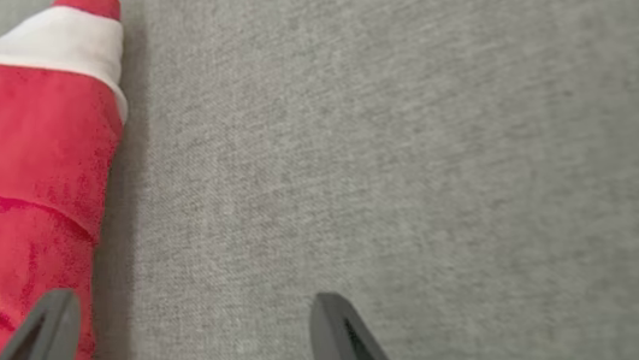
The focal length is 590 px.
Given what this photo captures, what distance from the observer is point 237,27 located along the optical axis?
0.536 feet

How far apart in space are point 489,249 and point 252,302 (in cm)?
5.5

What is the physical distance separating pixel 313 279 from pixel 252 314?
0.018m

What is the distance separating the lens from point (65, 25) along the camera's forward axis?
16.4 centimetres

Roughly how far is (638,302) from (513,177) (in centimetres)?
2.9

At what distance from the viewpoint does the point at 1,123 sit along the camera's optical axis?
152 millimetres

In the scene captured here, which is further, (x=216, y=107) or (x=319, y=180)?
(x=216, y=107)

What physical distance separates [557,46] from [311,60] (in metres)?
0.053

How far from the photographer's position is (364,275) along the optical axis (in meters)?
0.129

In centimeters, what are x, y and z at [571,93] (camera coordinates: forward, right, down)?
(11.8, 4.4, -1.5)

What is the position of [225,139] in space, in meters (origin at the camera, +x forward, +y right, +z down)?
(0.156, -0.025, -0.011)

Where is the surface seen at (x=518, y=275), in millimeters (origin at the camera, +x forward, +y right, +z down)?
(115, 35, 18)

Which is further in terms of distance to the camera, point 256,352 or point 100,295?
point 100,295

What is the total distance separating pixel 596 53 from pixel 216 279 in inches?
3.68

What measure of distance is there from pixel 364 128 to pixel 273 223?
3.0 centimetres

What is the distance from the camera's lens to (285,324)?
135 millimetres

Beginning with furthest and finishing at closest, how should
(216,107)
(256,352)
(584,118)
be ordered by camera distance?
(216,107)
(256,352)
(584,118)

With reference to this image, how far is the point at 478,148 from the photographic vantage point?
4.86 inches

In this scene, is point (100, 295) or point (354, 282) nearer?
point (354, 282)

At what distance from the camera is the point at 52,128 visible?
15.1 centimetres

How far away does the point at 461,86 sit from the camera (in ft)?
0.420

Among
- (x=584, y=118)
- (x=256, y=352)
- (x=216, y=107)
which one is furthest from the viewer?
(x=216, y=107)

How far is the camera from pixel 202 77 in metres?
0.166
